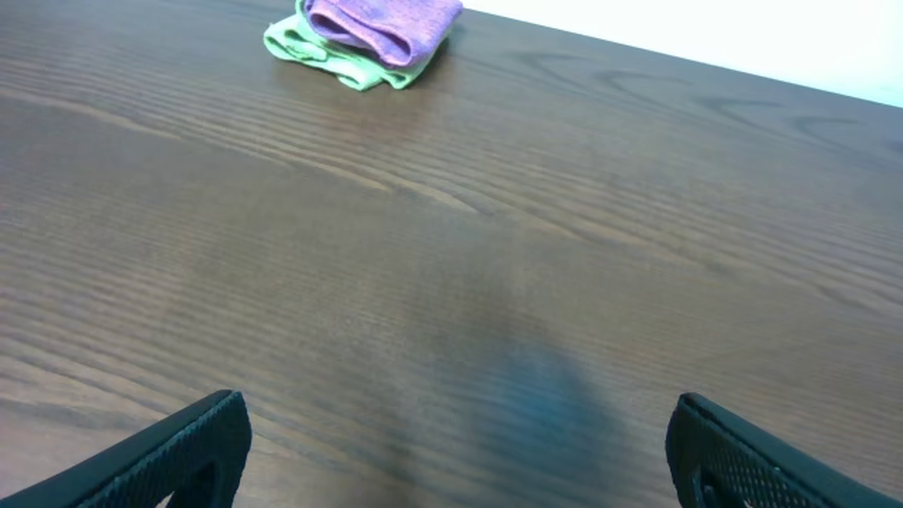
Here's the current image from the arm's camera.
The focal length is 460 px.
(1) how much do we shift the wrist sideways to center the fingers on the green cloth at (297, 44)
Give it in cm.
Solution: 13.6cm left.
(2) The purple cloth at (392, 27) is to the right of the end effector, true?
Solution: Nope.
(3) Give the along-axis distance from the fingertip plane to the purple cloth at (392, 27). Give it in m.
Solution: Roughly 0.343m.
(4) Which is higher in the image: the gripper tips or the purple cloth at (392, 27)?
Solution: The purple cloth at (392, 27).
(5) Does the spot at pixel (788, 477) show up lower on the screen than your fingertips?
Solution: Yep.
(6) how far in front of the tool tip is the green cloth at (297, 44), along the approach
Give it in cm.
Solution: Roughly 36.1cm.
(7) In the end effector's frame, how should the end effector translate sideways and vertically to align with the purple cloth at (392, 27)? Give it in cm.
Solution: 5.0cm left, 7.5cm up.
